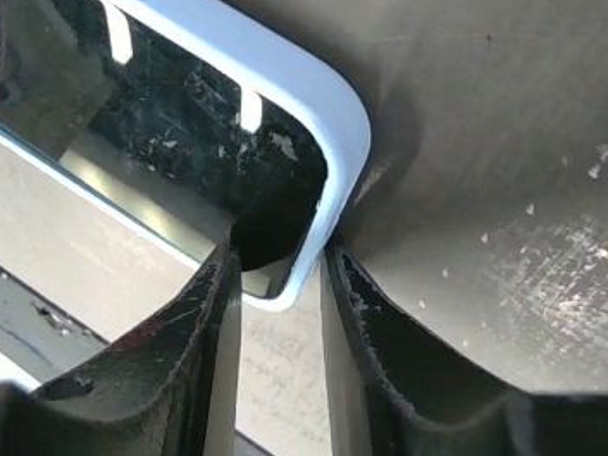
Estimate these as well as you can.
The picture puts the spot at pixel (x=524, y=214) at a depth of 11 centimetres.
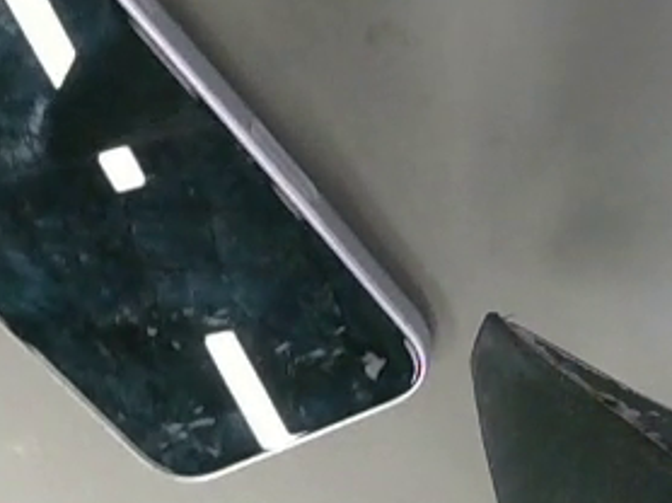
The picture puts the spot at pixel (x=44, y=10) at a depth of 15 centimetres.
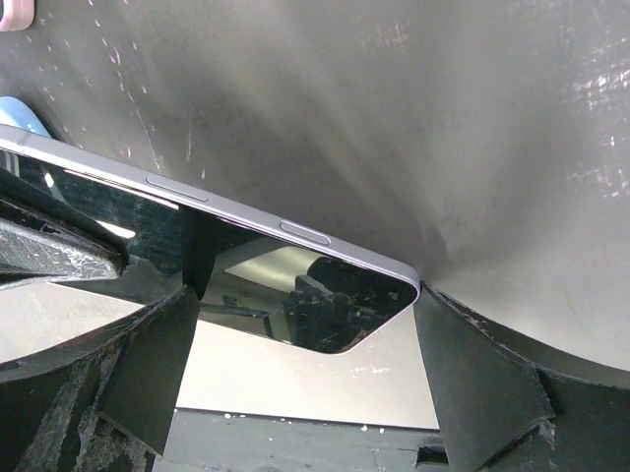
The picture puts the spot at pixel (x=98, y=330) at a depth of 10 centimetres.
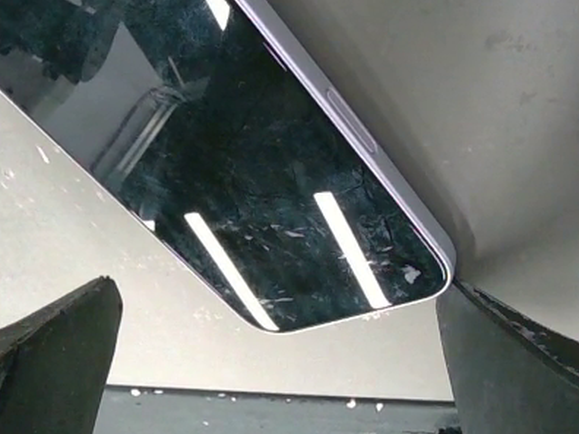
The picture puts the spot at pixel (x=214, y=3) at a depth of 11 centimetres.
